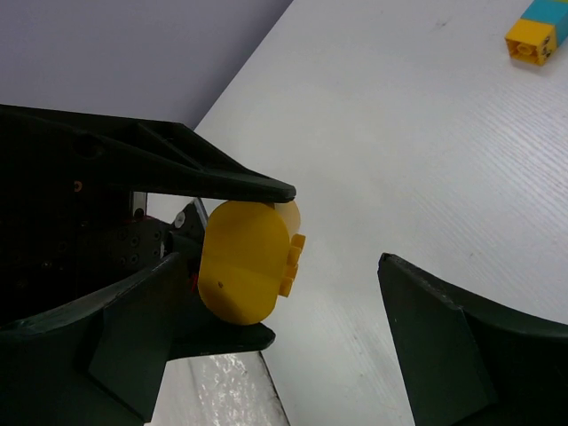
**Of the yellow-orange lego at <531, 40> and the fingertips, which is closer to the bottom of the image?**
The fingertips are closer to the bottom edge than the yellow-orange lego at <531, 40>.

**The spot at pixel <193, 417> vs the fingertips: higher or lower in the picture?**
The spot at pixel <193, 417> is lower in the picture.

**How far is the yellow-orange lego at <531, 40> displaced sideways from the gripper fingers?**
8.3 in right, approximately.

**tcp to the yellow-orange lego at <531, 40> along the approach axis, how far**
The yellow-orange lego at <531, 40> is 8.8 in ahead.

